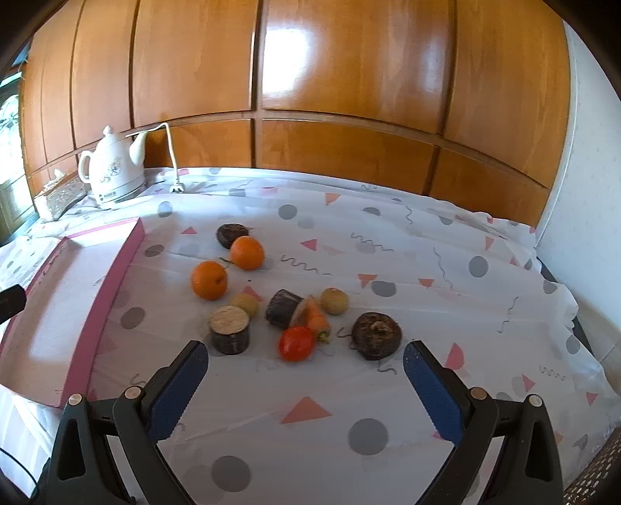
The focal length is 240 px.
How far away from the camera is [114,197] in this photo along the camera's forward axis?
39.9 centimetres

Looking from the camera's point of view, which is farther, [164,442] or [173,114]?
[173,114]

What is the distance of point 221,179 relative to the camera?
472 millimetres

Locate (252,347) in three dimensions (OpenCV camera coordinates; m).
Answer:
(-0.044, 0.064, 0.194)

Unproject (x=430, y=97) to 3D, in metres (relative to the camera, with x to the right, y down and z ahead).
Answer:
(0.242, -0.333, 0.320)

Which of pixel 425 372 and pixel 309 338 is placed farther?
pixel 309 338

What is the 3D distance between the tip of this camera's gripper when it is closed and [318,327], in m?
0.070

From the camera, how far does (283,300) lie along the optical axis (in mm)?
203

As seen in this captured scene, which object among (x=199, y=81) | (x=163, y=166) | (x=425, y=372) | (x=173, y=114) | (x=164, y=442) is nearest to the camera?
(x=425, y=372)

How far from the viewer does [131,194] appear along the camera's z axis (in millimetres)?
431

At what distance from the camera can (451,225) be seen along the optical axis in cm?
34.4

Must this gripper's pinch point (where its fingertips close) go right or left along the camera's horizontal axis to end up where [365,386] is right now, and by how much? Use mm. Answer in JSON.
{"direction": "right", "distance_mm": 48}

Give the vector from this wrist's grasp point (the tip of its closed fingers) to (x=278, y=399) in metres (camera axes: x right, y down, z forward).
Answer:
(-0.020, 0.058, 0.029)

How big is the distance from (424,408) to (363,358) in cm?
7.1

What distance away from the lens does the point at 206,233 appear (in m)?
0.325

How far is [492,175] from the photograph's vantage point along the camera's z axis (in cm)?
37.7

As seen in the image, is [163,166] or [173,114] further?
[163,166]

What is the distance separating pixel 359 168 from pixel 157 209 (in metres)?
0.397

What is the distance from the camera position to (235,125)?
427 mm

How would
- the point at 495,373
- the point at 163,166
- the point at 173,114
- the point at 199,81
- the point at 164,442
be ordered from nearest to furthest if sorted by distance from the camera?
1. the point at 164,442
2. the point at 495,373
3. the point at 199,81
4. the point at 173,114
5. the point at 163,166

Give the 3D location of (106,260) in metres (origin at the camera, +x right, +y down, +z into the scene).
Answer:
(-0.280, -0.015, 0.254)

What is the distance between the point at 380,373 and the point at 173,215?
1.250ft

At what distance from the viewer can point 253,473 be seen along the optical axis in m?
0.111

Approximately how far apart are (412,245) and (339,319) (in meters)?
0.175

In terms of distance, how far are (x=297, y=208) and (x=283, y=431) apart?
31.7cm

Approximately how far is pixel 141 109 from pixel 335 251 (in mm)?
614

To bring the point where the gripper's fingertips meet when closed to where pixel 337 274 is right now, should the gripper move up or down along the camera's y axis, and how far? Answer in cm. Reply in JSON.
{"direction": "up", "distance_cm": 3.3}
